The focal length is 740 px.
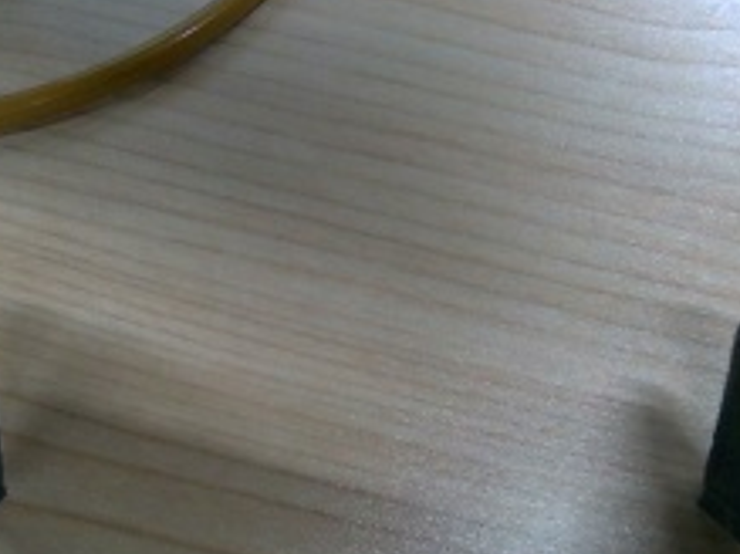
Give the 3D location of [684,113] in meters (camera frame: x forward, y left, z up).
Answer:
(0.147, -0.059, 0.031)

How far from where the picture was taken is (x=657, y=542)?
0.351 feet

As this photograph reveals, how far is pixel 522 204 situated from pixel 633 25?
50 millimetres

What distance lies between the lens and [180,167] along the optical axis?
0.432 ft

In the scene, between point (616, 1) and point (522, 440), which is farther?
point (616, 1)

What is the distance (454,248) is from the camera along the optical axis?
0.130 meters

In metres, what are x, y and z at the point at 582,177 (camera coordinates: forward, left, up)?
(0.138, -0.038, 0.018)

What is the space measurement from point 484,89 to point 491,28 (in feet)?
0.052

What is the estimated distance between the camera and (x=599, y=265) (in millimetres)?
131

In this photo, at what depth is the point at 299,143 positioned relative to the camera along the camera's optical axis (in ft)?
0.447

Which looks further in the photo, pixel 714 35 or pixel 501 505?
pixel 714 35

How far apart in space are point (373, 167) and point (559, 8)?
5.5 cm

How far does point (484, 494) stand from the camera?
11.1 centimetres

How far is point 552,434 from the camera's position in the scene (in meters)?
0.117

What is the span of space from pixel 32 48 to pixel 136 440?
0.085 meters

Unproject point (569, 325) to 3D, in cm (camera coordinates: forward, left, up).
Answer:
(12.5, -3.2, -0.8)

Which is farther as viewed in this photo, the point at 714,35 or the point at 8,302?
the point at 714,35

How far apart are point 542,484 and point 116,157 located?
3.62 inches

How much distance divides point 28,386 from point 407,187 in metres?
0.073

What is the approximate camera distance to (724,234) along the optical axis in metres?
0.135

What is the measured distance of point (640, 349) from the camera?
0.124 m
